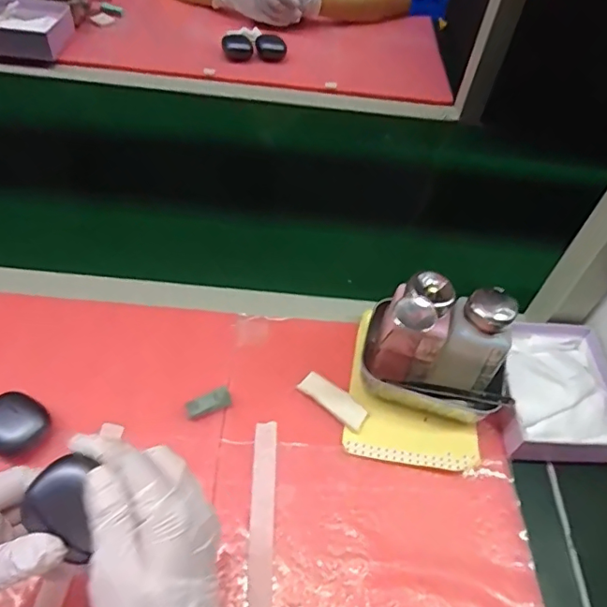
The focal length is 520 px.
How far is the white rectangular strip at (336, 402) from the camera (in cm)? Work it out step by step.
Endpoints: (304, 378), (363, 423)
Real size ≈ 7.1 cm
Size in the image = √((363 - 304)² + (423 - 378)²) = 74 px
Distance from the camera = focal length · real size / size in the image = 520 · 7.1 / 74 = 49.9 cm
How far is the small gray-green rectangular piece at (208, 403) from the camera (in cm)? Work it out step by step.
Endpoints: (185, 411), (230, 394)
Real size ≈ 4.5 cm
Size in the image = √((230 - 185)² + (411 - 394)²) = 48 px
Distance from the camera = focal length · real size / size in the image = 520 · 4.5 / 48 = 48.8 cm
